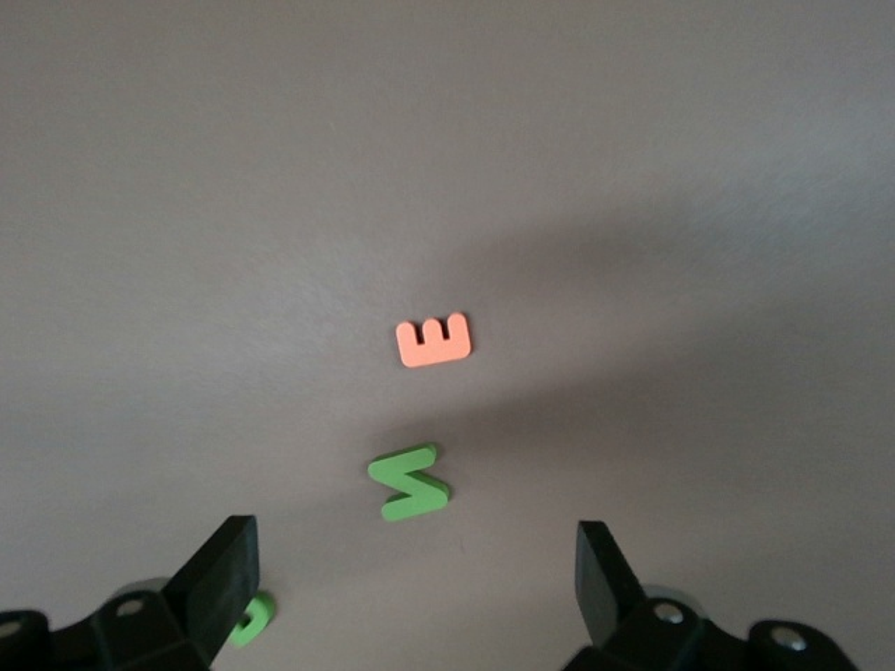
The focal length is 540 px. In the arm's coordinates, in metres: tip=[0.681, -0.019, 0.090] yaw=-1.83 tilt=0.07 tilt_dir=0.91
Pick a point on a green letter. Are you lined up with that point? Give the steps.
Green letter: pixel (409, 482)
Where the gripper would land: (442, 461)
Gap right in the image: about -0.015 m
Gap up in the image: about -0.008 m
Image right, in the arm's axes = (cos(yaw), sin(yaw)) = (cos(-1.83), sin(-1.83)) = (-0.256, -0.967)
Image up, in the arm's axes = (-sin(yaw), cos(yaw)) = (0.967, -0.256)
Move = gap right * image right + gap up * image up = -0.015 * (-0.256, -0.967) + (-0.008) * (0.967, -0.256) = (-0.004, 0.017) m
Goal = tip + move = (0.681, -0.019) + (-0.004, 0.017) = (0.677, -0.002) m
Length of the move = sqrt((-0.004)^2 + 0.017^2) = 0.017 m
Lined up (within 0.02 m)? 0.017 < 0.02, so yes
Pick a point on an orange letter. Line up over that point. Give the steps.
Orange letter: pixel (434, 338)
Where the gripper would land: (442, 461)
Gap right in the image: about -0.002 m
Gap up in the image: about 0.057 m
Image right, in the arm's axes = (cos(yaw), sin(yaw)) = (cos(-1.83), sin(-1.83)) = (-0.256, -0.967)
Image up, in the arm's axes = (-sin(yaw), cos(yaw)) = (0.967, -0.256)
Move = gap right * image right + gap up * image up = -0.002 * (-0.256, -0.967) + 0.057 * (0.967, -0.256) = (0.056, -0.013) m
Goal = tip + move = (0.681, -0.019) + (0.056, -0.013) = (0.737, -0.032) m
Length of the move = sqrt(0.056^2 + (-0.013)^2) = 0.057 m
Already lined up (within 0.02 m)? 0.057 >= 0.02, so no
